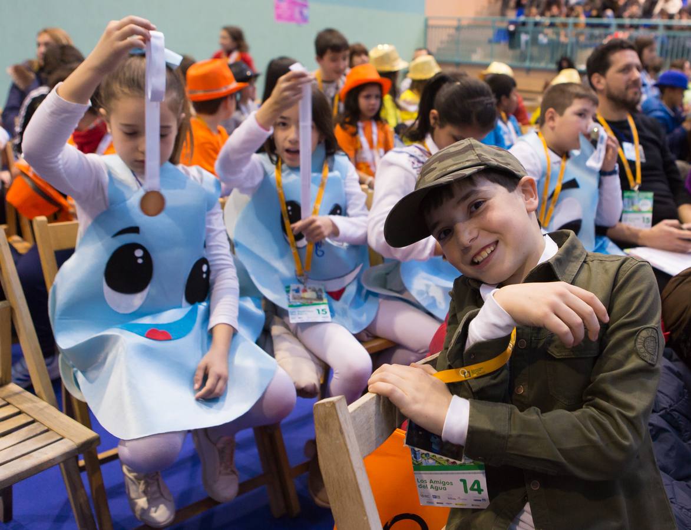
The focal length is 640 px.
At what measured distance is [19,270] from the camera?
106 inches

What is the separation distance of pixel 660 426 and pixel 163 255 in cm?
132

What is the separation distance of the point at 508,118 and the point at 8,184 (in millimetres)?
3714

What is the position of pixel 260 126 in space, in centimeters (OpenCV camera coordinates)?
(-26, -43, 198)

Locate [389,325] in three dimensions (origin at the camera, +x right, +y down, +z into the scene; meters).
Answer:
(0.15, 0.21, 2.18)

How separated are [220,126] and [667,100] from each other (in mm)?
4464

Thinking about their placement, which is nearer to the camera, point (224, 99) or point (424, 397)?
point (424, 397)

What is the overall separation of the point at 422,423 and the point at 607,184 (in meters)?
2.03

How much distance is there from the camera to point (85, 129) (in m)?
2.89

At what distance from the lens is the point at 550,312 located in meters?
0.86

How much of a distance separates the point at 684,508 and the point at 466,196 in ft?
2.65

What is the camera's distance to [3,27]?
21.3ft

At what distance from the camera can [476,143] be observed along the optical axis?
3.64 feet

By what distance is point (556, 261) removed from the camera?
3.37 feet

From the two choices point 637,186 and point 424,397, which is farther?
point 637,186

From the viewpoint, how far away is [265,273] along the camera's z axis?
2.15 m

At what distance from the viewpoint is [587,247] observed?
261 centimetres

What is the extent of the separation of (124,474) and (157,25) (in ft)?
24.2

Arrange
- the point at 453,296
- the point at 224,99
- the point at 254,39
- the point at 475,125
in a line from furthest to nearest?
the point at 254,39
the point at 224,99
the point at 475,125
the point at 453,296

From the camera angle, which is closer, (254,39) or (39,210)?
(39,210)

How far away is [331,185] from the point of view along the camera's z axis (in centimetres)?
229

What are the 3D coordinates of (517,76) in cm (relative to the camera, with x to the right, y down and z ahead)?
(346, -380, 1291)

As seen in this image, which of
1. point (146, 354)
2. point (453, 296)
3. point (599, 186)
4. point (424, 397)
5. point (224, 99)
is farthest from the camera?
point (224, 99)
